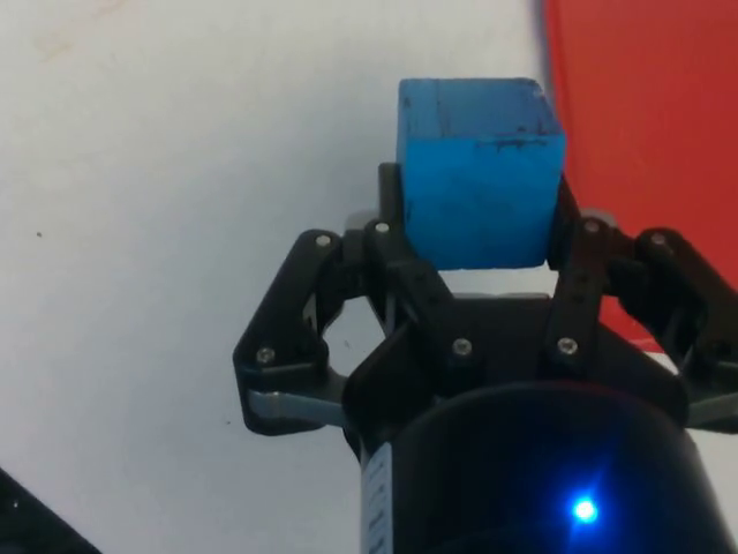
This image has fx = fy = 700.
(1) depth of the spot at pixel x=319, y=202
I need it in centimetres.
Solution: Approx. 41.8 cm
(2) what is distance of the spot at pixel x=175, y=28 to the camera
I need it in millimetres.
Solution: Approx. 362 mm
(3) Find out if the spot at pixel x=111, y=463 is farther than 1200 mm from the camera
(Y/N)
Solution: N
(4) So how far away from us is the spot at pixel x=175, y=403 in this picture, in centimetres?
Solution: Approx. 50.6 cm
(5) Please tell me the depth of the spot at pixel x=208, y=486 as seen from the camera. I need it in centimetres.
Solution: Approx. 55.7 cm
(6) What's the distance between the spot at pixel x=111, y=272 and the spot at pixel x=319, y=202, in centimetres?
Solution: Approx. 14.2 cm
